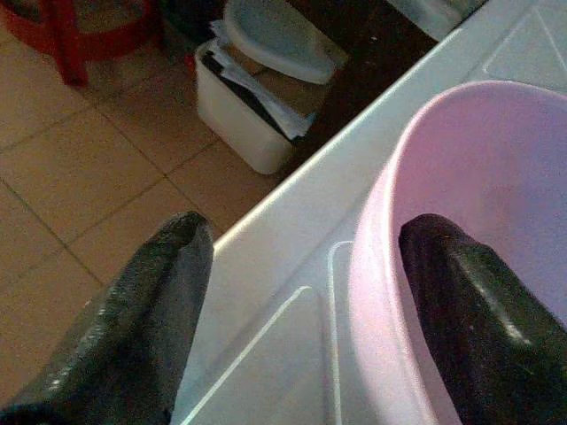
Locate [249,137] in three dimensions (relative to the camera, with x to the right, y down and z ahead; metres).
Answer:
(-0.080, -0.168, 0.841)

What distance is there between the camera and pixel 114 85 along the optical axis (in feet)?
3.043

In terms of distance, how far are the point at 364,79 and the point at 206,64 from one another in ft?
1.816

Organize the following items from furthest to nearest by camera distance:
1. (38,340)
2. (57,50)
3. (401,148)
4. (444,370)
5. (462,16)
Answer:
(57,50) → (38,340) → (462,16) → (401,148) → (444,370)

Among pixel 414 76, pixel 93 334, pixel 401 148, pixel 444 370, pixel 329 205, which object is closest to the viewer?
pixel 93 334

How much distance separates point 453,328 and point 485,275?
1.3 centimetres

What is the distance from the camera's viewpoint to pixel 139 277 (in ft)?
0.216

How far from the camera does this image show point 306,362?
11.5 centimetres

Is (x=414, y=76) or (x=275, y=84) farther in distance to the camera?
(x=275, y=84)

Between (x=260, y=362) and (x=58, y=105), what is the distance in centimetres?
98.4

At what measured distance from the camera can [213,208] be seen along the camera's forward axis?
0.867 m

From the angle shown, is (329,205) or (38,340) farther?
(38,340)

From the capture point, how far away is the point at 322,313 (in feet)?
0.408

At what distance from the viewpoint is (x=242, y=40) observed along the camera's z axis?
750 millimetres

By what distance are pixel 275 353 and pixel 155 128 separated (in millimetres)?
895

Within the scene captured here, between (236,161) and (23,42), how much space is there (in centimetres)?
61.9

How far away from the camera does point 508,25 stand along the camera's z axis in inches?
10.19

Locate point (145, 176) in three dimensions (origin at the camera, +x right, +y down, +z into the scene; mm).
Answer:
(-330, -79, 859)

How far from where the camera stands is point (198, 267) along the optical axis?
0.298 feet

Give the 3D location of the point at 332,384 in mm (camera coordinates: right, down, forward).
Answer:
(16, 56, 114)

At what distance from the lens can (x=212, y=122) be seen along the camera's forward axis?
923 millimetres

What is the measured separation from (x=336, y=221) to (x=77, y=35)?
902 millimetres

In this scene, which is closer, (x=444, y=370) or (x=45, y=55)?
(x=444, y=370)
